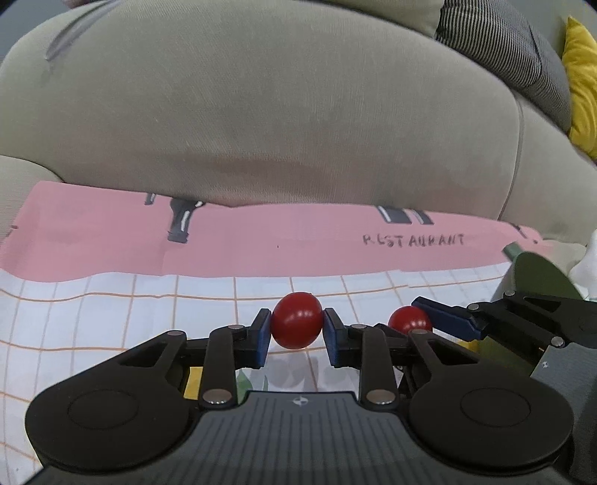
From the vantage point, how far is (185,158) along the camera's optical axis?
0.973 feet

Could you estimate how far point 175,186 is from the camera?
30.9 cm

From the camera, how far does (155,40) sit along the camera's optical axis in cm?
22.6

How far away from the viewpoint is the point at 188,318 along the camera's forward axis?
0.633 ft

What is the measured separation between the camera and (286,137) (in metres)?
0.310

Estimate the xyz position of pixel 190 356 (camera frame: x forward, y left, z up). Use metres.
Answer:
(0.088, 0.039, -0.038)

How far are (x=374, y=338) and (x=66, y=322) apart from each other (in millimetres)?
230

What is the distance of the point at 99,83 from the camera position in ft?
0.743

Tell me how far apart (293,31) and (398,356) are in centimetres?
34.6

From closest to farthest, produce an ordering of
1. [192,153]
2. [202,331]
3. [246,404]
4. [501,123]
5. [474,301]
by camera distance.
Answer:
[246,404]
[202,331]
[474,301]
[192,153]
[501,123]

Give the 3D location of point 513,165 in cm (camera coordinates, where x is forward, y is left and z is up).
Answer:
(40.4, -41.4, 15.9)

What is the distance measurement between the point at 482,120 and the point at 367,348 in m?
0.459

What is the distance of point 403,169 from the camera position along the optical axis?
14.12 inches

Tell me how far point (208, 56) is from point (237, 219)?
7.69 inches

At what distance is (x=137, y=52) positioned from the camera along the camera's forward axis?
22.5 cm

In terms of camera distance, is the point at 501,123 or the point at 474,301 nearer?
the point at 474,301

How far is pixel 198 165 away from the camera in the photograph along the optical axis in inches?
11.94

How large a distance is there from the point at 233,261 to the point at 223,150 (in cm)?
14.1

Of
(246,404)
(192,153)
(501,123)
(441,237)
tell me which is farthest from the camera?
(501,123)

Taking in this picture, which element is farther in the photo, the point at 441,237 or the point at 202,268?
the point at 441,237

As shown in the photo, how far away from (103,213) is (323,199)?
0.270 meters

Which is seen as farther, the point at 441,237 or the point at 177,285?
the point at 441,237

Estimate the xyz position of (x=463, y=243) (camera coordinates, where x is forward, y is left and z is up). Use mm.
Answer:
(340, -228, 6)
